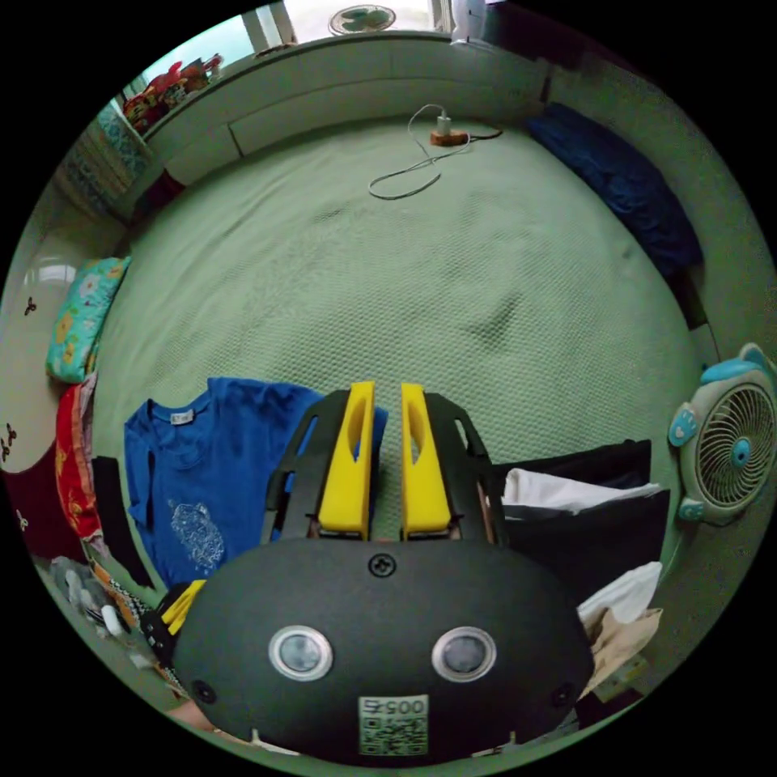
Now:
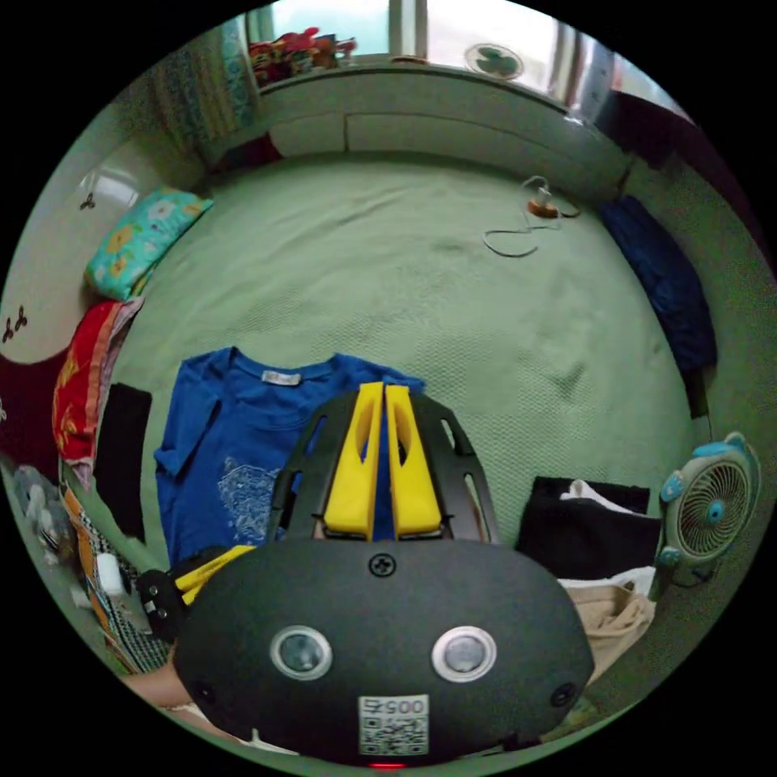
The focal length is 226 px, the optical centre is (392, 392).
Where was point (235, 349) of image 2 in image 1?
[150, 400]
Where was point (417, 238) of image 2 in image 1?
[293, 219]
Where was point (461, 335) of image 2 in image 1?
[334, 311]
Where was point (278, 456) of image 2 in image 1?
[197, 492]
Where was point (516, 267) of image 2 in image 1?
[411, 206]
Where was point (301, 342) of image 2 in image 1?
[192, 376]
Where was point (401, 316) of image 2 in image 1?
[270, 313]
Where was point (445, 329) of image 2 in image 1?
[315, 310]
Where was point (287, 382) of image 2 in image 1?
[185, 420]
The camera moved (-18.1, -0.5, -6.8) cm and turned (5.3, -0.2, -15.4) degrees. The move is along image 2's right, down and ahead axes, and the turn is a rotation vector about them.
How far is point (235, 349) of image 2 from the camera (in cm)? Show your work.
Match in image 1: (150, 400)
Lens distortion: too large to triangulate
Estimated depth ~ 37.8 cm
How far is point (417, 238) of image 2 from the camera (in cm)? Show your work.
Match in image 1: (293, 219)
Lens distortion: too large to triangulate
Estimated depth ~ 50.8 cm
